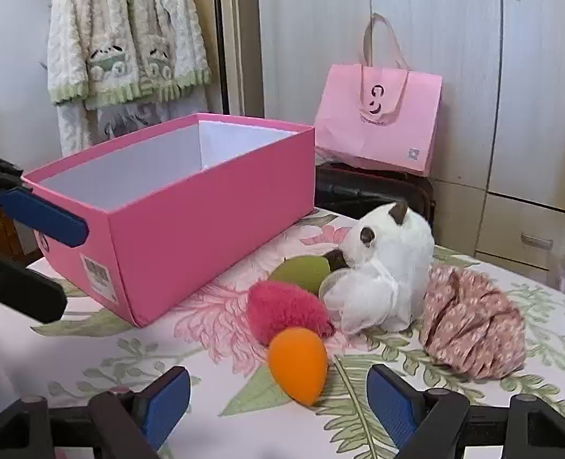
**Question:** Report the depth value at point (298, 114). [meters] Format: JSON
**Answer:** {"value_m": 1.19}

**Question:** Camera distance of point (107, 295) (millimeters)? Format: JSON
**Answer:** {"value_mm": 321}

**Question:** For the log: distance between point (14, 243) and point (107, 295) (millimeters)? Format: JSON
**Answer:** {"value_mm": 1224}

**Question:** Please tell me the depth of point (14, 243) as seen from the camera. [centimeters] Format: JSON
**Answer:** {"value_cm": 123}

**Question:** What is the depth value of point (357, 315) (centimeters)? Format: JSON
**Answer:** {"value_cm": 28}

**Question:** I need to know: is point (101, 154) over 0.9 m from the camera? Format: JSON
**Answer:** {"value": false}

